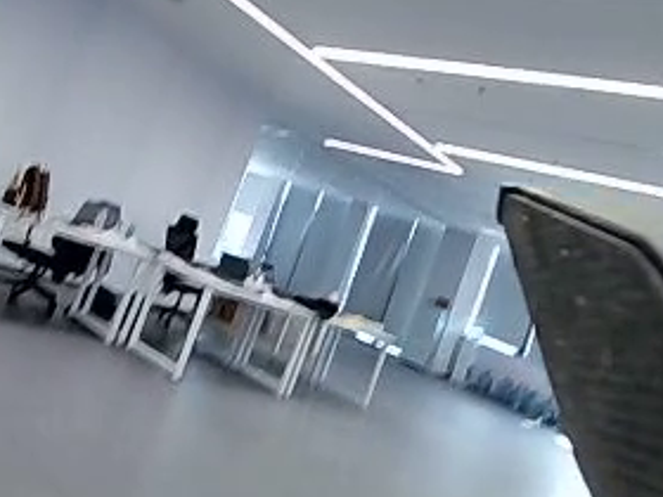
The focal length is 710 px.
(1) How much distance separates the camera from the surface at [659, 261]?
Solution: Around 6.9 cm.
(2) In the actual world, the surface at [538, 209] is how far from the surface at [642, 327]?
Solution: Around 2.0 cm.
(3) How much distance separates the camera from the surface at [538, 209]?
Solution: Around 8.5 cm.
